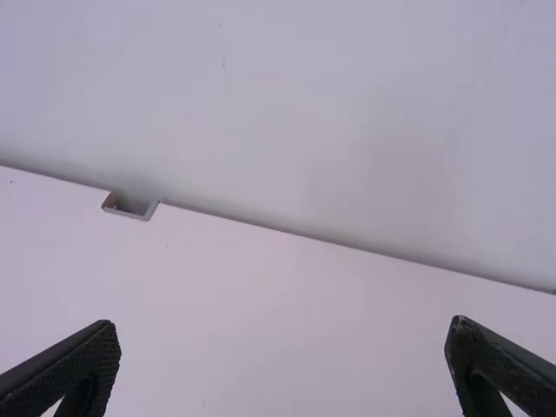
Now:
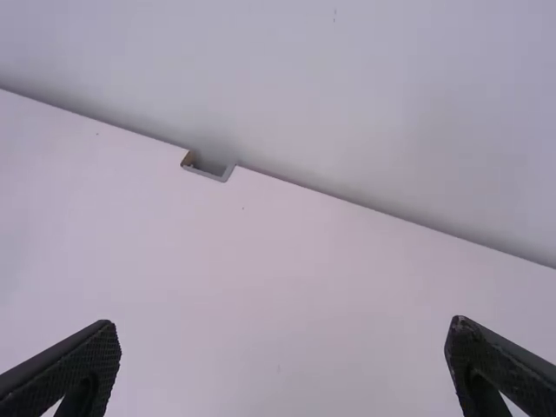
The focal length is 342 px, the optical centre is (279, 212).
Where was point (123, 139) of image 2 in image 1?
[40, 185]
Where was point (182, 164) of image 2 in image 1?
[103, 206]
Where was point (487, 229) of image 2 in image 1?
[401, 243]
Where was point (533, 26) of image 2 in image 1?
[392, 66]
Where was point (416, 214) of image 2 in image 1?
[337, 235]
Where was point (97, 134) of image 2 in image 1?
[11, 182]
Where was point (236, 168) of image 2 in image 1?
[159, 205]
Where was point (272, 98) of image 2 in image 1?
[183, 137]
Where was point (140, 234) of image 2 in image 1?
[56, 283]
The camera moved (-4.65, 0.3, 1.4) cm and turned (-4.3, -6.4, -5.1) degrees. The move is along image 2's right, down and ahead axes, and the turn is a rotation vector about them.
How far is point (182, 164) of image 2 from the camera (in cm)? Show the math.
Same point in image 1: (103, 206)
Lens distortion: small
Without the rotation = (103, 206) rotated by (4.3, 6.4, 5.1) degrees = (150, 168)
Disparity in x = 150 - 182 = -32 px
Pixels from centre = 150 - 279 = -129 px
Depth = (focal length * move right - pixels from centre * move ahead) / disparity = (342 * (-4.65) - (-129) * 1.4) / (-32) = (-1590.3 - (-180.6)) / (-32) = -1409.7 / (-32) = 44.1 cm
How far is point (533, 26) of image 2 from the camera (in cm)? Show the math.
Same point in image 1: (392, 66)
Lens distortion: small
Without the rotation = (392, 66) rotated by (4.3, 6.4, 5.1) degrees = (456, 40)
Disparity in x = 456 - 533 = -77 px
Pixels from centre = 456 - 279 = 177 px
Depth = (focal length * move right - pixels from centre * move ahead) / disparity = (342 * (-4.65) - 177 * 1.4) / (-77) = (-1590.3 - 247.8) / (-77) = -1838.1 / (-77) = 23.9 cm
